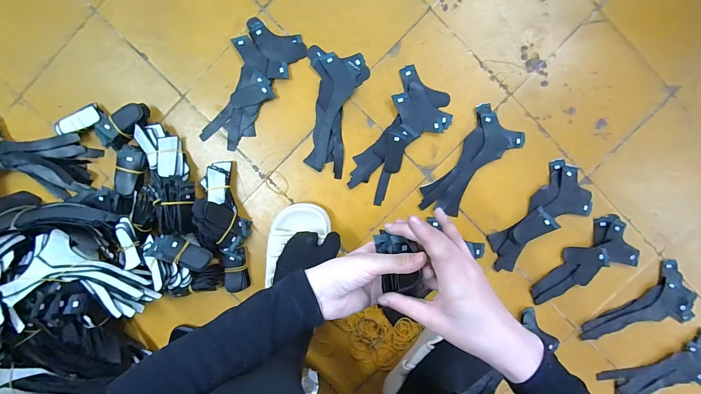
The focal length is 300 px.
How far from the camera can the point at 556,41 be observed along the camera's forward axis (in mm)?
513

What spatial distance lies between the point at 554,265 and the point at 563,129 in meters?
0.241

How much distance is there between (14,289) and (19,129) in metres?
0.265

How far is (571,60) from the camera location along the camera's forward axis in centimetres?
51.1

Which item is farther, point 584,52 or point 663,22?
point 663,22

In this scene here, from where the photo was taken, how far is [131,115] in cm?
49.2

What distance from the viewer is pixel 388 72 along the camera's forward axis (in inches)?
20.36

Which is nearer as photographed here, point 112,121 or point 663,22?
point 112,121

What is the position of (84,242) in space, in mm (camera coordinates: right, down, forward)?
(-439, 75, 502)

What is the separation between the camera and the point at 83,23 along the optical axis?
50.0 centimetres

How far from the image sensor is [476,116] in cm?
52.1

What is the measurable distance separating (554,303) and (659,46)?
0.530 m

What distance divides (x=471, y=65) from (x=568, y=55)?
0.161 m

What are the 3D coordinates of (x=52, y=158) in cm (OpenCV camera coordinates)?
(-50.2, -6.5, 51.2)

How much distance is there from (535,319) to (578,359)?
11.6 centimetres

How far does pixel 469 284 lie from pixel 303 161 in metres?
0.359

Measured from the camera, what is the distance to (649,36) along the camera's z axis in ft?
1.963

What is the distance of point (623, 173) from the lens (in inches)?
21.03

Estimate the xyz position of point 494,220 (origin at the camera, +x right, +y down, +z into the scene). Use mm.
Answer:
(257, 42, 542)

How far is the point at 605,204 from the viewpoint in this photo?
53.9 centimetres

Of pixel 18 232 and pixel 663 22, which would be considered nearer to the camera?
pixel 18 232
